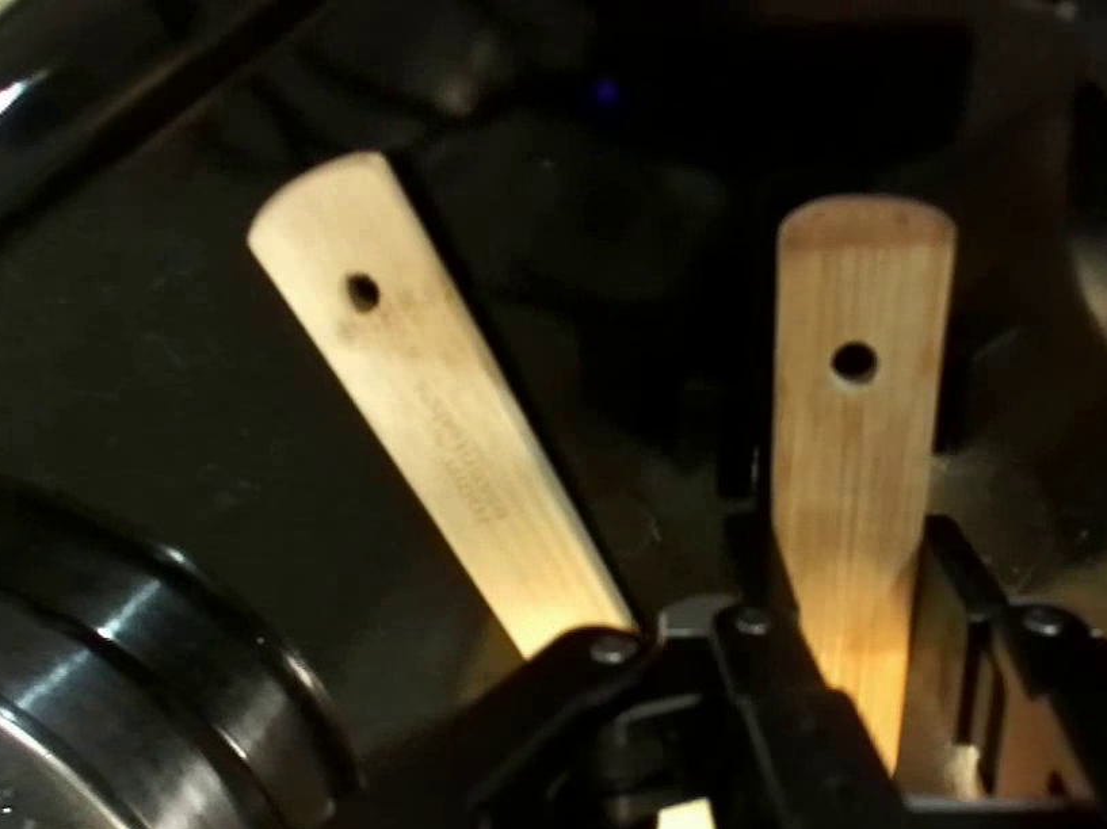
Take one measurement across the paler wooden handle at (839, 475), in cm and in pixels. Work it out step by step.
Actual size ≈ 2.5 cm
Edge pixels: (772, 469), (927, 485)
Apparent size = √((927 - 772)² + (485 - 469)²) = 156 px
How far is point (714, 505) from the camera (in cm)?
20.2
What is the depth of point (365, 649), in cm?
21.7
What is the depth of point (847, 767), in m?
0.093
